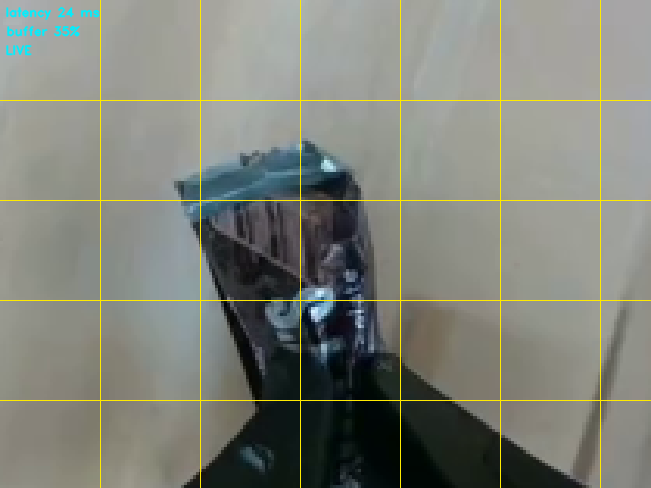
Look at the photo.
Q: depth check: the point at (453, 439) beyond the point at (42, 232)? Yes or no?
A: No.
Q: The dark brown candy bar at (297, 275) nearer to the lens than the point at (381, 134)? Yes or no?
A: Yes.
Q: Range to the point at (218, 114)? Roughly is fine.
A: 129mm.
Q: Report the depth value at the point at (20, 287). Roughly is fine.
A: 125mm.
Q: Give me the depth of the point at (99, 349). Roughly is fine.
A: 125mm.
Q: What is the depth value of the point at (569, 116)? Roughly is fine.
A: 133mm.
